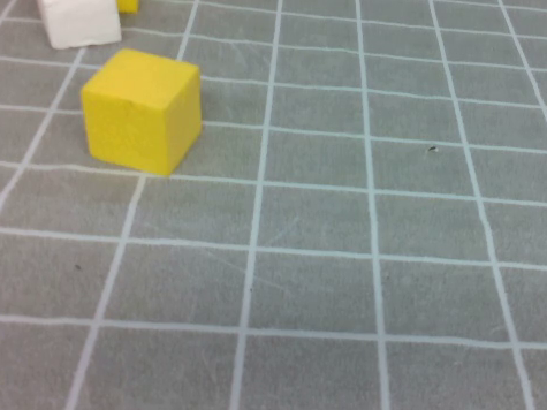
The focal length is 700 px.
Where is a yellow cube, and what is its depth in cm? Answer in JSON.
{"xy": [141, 103], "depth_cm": 27.6}
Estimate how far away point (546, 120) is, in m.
0.37
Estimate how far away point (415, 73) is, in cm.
38.8
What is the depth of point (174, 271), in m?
0.26
